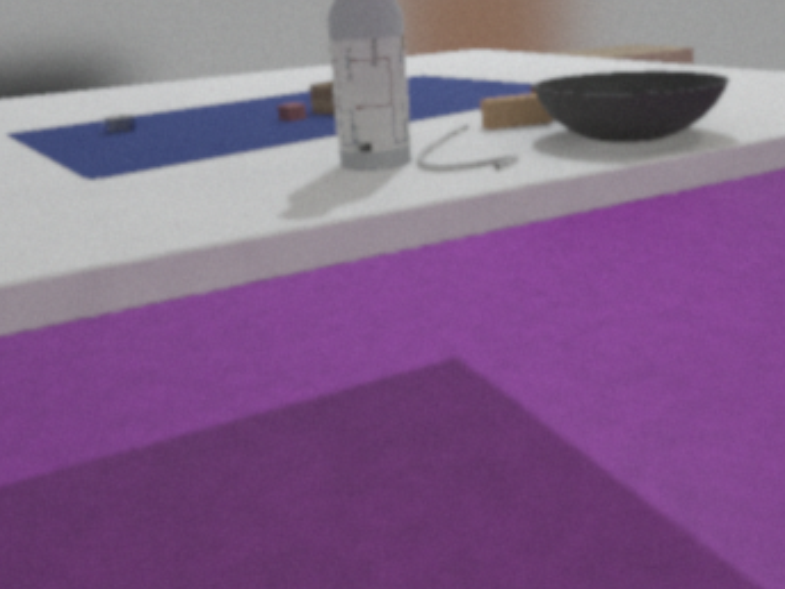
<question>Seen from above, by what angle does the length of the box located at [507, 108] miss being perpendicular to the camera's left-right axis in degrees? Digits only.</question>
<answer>77</answer>
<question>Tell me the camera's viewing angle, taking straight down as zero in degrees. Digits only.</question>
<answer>68</answer>
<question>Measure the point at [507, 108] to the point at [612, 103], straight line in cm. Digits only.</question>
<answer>15.3</answer>
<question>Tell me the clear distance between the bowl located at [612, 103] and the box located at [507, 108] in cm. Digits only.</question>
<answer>1.9</answer>
